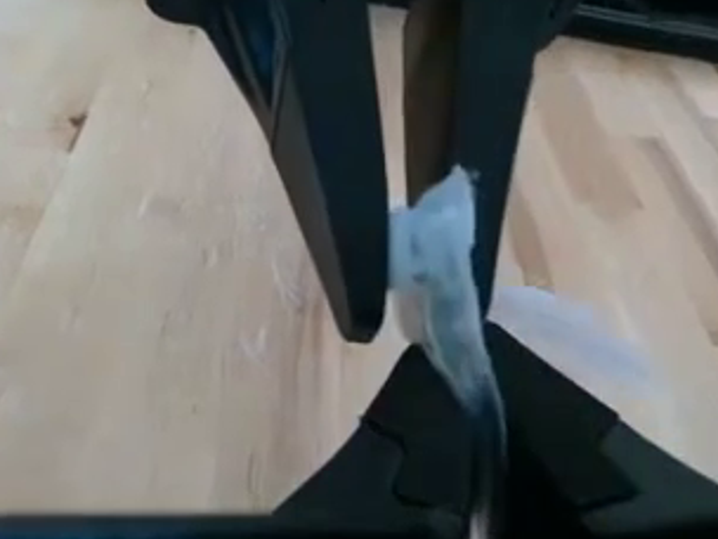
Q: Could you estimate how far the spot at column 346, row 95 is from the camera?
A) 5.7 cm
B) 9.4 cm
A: B)
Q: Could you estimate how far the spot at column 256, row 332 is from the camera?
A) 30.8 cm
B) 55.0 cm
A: A)
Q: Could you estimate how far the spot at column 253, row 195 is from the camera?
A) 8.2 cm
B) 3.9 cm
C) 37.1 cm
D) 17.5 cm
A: C)
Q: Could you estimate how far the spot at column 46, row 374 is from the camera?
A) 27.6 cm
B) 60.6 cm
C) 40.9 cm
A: A)
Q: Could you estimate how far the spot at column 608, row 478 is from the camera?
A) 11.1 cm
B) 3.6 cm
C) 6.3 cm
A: C)
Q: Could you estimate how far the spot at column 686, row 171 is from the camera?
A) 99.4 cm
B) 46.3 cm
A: B)
